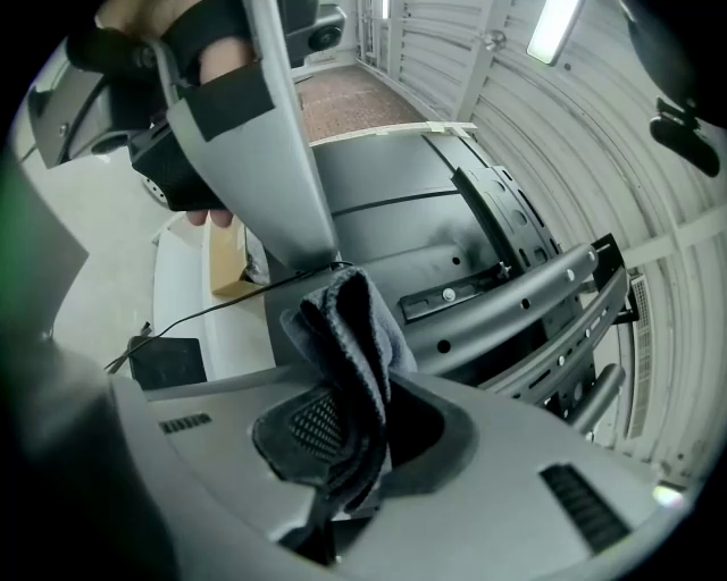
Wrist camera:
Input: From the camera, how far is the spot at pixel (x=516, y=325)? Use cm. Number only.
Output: 12.0
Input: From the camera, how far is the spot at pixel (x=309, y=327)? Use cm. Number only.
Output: 8.8
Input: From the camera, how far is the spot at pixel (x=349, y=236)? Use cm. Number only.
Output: 28.5
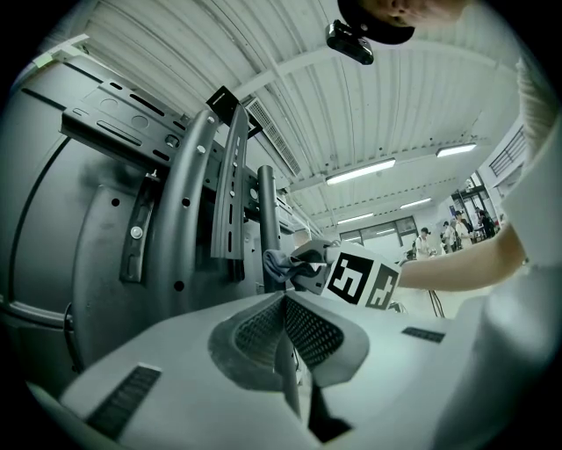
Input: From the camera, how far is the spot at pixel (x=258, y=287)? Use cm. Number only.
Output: 34.0
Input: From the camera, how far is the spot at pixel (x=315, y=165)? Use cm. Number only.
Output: 215.9
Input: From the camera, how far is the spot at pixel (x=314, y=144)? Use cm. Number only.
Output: 174.7
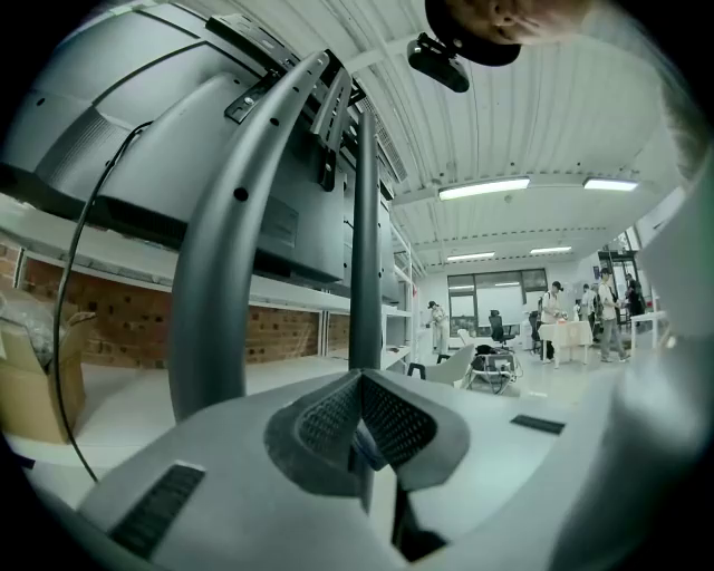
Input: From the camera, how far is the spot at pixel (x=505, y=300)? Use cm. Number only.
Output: 375.6
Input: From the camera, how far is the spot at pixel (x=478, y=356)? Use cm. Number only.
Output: 111.9
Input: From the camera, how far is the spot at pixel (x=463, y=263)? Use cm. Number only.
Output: 444.8
